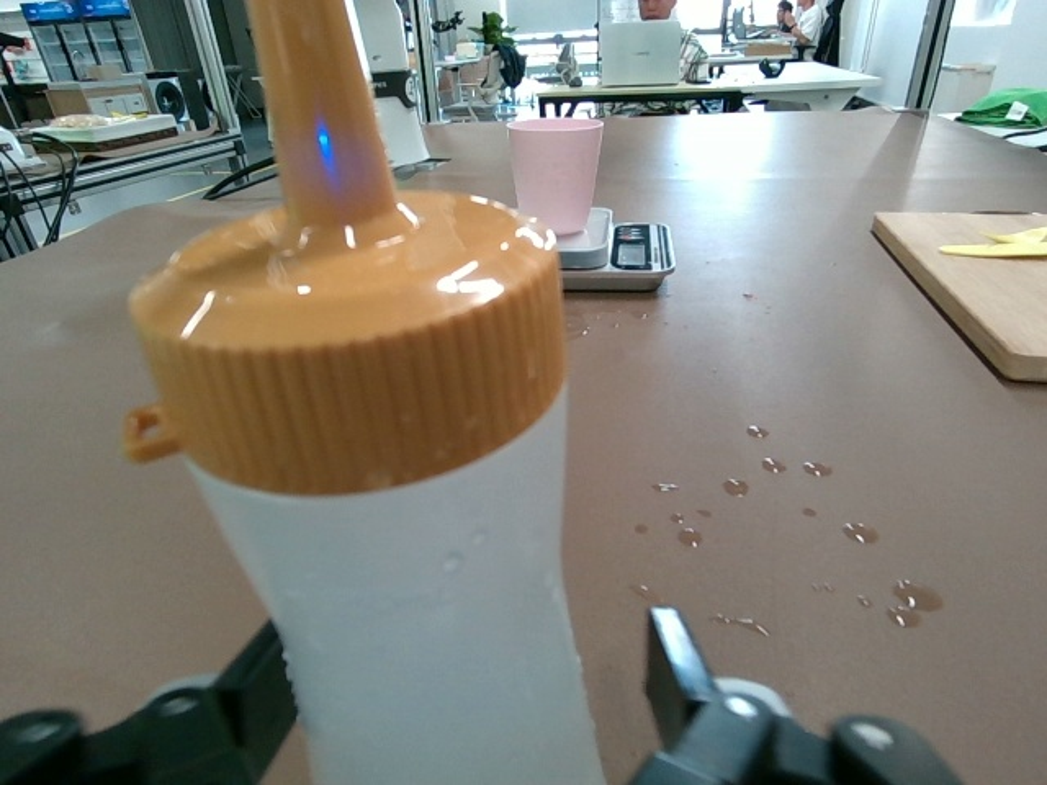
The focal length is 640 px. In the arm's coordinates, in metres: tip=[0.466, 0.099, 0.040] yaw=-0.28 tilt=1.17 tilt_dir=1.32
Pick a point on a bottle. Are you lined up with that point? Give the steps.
Bottle: at (409, 540)
Going straight down, the gripper lands at: (502, 739)
Offset right in the picture ≈ 0.002 m
Offset up in the picture ≈ -0.058 m, ignoring height (the point only appears above the landing spot because of the viewpoint)
Picture right, in the arm's axes = (cos(yaw), sin(yaw)) = (cos(-0.28), sin(-0.28)) = (0.961, -0.276)
Picture up, in the arm's axes = (-sin(yaw), cos(yaw)) = (0.276, 0.961)
Move = offset right × picture right + offset up × picture up = 0.002 × (0.961, -0.276) + (-0.058) × (0.276, 0.961) = (-0.014, -0.056) m
New position = tip + move = (0.466, 0.099) + (-0.014, -0.056) = (0.452, 0.043) m
Length of the move = √((-0.014)² + (-0.056)²) = 0.058 m
Lined up (within 0.02 m)? 0.058 ≥ 0.02, so no
